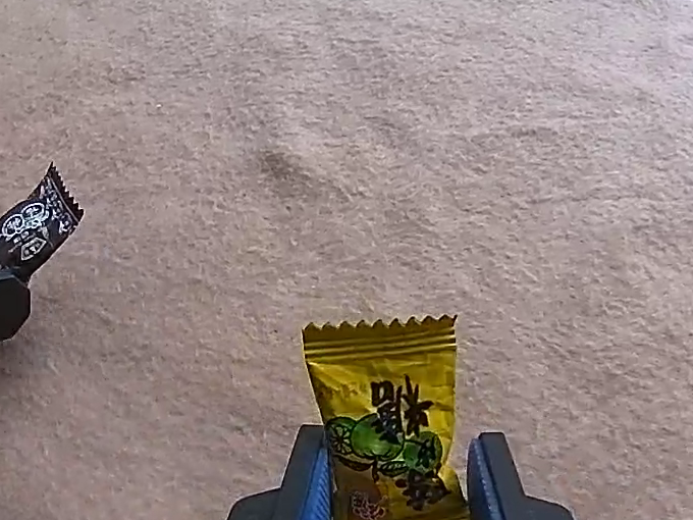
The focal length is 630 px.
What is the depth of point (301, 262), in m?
0.16
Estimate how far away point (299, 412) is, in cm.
14.2
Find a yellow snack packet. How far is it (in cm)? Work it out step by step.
Position in the image: (381, 377)
Opposite edges: (328, 441), (454, 432)
Apparent size = sqrt((454 - 328)**2 + (441 - 432)**2) = 126 px
Physical size ~ 2.3 cm
Distance = focal length * physical size / apparent size = 630 * 2.3 / 126 = 11.5 cm
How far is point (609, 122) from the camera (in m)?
0.18
